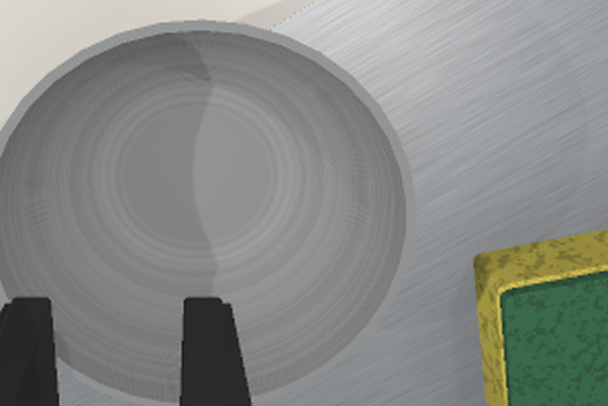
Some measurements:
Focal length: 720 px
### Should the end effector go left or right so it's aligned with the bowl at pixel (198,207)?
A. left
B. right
B

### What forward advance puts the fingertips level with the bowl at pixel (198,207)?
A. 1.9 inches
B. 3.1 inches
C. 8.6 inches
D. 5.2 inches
D

